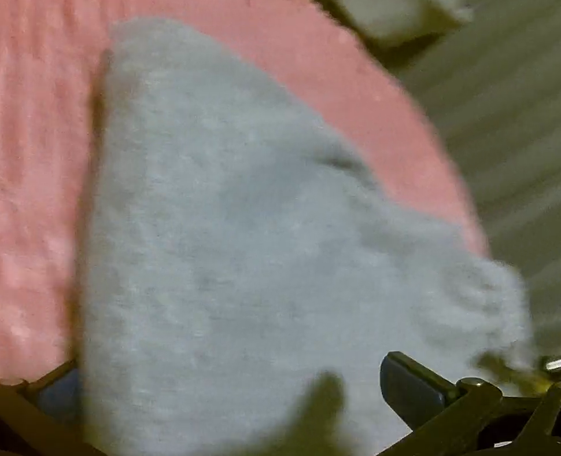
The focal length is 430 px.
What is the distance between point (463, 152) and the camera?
131.5 centimetres

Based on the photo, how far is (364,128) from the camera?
1.333 feet

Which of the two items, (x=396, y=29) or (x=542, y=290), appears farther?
(x=396, y=29)

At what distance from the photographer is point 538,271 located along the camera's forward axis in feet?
3.597

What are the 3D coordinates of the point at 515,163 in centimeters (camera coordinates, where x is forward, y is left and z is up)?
(119.0, -72.8, 20.6)

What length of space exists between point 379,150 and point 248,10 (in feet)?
0.589

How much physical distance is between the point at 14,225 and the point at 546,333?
4.235 feet

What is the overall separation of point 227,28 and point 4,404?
0.958 ft

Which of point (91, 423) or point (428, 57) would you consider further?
point (428, 57)

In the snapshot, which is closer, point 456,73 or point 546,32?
point 546,32

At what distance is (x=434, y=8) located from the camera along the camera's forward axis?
44.37 inches

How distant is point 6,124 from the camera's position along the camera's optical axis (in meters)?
0.133

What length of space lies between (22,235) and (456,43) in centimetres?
160.0

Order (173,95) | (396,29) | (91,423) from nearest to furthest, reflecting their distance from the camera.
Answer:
(91,423) < (173,95) < (396,29)

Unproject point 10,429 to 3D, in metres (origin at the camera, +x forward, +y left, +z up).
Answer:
(0.065, 0.052, -0.039)

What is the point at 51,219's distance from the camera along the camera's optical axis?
13.4 centimetres

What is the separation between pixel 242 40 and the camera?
30.4 centimetres

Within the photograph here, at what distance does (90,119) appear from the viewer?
0.534ft

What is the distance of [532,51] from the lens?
46.33 inches

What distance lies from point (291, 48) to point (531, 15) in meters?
1.327

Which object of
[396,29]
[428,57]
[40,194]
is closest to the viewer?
[40,194]

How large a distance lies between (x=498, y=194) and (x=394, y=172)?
0.980 m

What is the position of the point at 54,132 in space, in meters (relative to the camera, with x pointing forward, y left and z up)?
(0.147, 0.085, 0.038)
